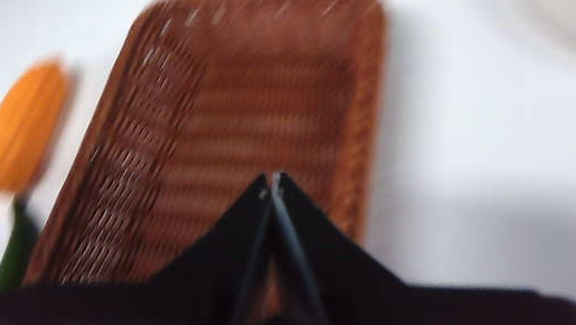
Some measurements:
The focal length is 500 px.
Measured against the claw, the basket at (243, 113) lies left.
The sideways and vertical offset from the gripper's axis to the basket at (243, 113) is 2.2 cm to the left and 8.3 cm down.
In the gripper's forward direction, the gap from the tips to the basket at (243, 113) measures 23.4 cm.
